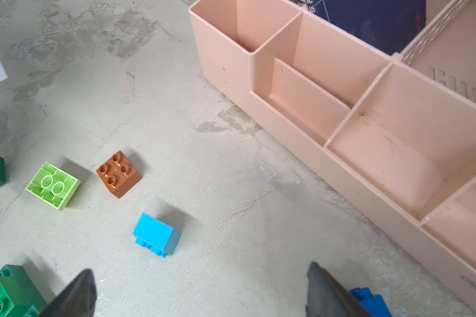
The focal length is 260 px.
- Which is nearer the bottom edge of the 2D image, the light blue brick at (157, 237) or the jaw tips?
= The jaw tips
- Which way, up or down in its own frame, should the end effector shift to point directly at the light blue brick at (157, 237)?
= down
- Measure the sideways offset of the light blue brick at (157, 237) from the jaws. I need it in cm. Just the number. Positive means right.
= -4
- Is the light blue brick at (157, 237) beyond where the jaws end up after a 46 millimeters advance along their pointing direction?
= Yes
